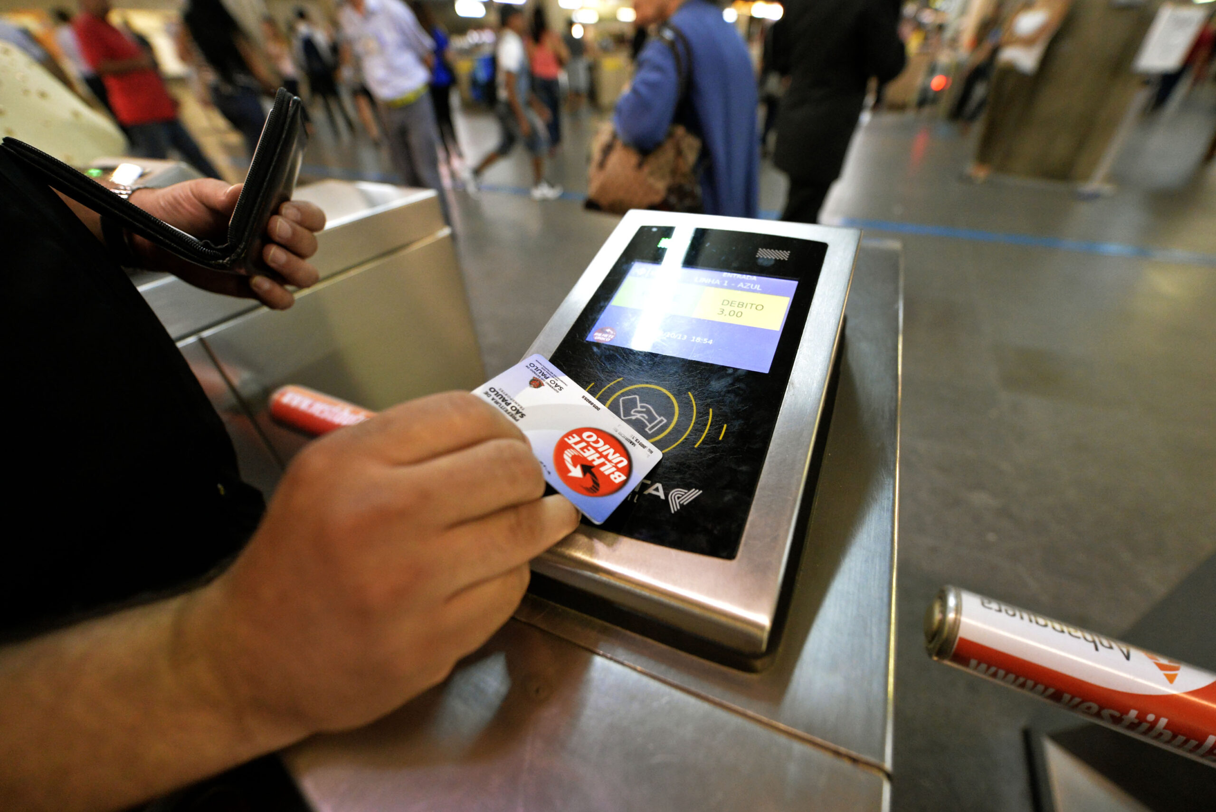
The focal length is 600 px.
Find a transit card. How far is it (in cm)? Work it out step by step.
Position in the image: (573, 435)
Edge pixels: (505, 372), (631, 491)
Apparent size = sqrt((631 - 505)^2 + (491 - 372)^2) = 173 px
True size: about 8.5 cm
Distance = focal length * true size / apparent size = 600 * 8.5 / 173 = 29.5 cm
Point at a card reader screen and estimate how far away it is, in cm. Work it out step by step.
Position in the image: (698, 315)
Edge pixels: (603, 310), (783, 318)
Apparent size = sqrt((783 - 603)^2 + (318 - 310)^2) = 180 px
True size: about 10.2 cm
Distance = focal length * true size / apparent size = 600 * 10.2 / 180 = 34.0 cm
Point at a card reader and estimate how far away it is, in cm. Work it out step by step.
Position in the image: (704, 407)
Edge pixels: (682, 630), (722, 218)
Apparent size = sqrt((722 - 682)^2 + (630 - 218)^2) = 414 px
True size: about 21.4 cm
Distance = focal length * true size / apparent size = 600 * 21.4 / 414 = 31.0 cm
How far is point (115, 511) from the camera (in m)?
0.330
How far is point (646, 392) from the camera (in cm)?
31.6
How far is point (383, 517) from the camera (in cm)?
22.8
